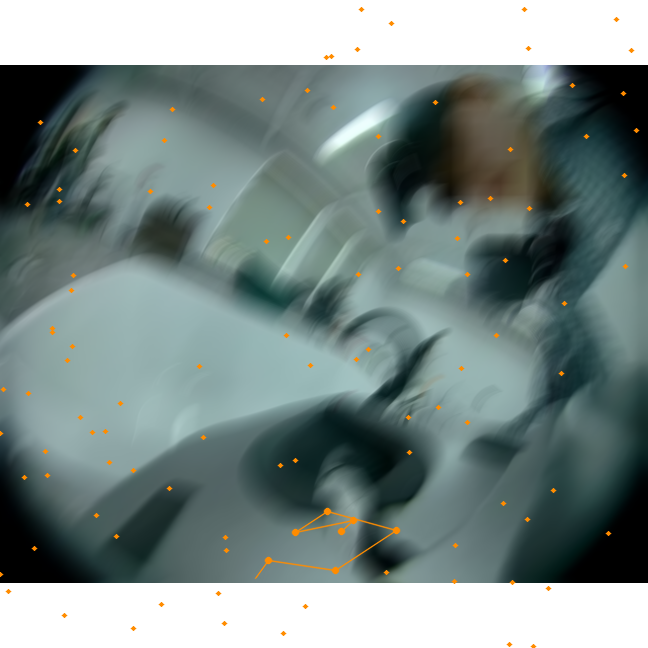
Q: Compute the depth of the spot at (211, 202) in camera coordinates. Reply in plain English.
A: Relative to the camera, the spot at (211, 202) sits at a depth of 1.92 metres.
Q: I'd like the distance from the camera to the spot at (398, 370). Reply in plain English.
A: The estimated depth of the spot at (398, 370) from the camera is 3.92 metres.
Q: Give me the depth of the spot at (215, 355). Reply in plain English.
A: Judging by eye, the spot at (215, 355) is 0.67 metres from the camera.
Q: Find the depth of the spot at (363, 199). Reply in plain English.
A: The distance between the lens and the spot at (363, 199) is 2.37 metres.
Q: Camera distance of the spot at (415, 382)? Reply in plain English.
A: From the viewpoint of this photo, the spot at (415, 382) is 3.52 metres away.
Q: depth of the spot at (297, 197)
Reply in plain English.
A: The camera is separated from the spot at (297, 197) by 2.68 metres.
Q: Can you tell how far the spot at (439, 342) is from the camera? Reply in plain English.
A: Seen from the camera, the spot at (439, 342) lies at a depth of 3.44 metres.
